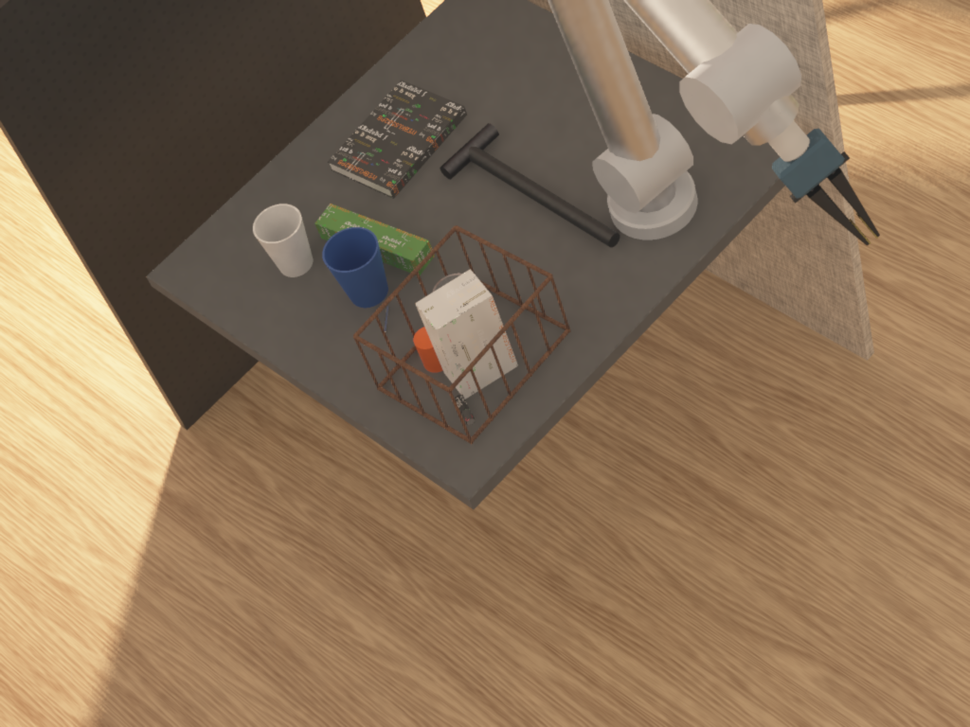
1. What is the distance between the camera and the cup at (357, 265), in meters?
3.35 meters.
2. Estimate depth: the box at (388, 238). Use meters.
3.36 meters.
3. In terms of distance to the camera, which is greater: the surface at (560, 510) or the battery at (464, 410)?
The surface at (560, 510).
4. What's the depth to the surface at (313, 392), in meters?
3.27 meters.
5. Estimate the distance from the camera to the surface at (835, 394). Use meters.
3.78 meters.
